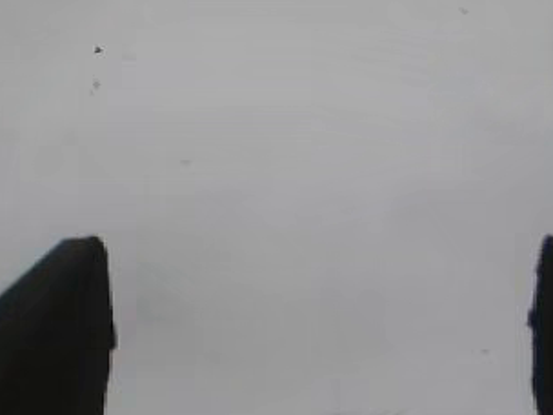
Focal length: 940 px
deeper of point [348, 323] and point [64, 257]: Point [348, 323]
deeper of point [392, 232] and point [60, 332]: Point [392, 232]
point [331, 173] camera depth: 39 cm
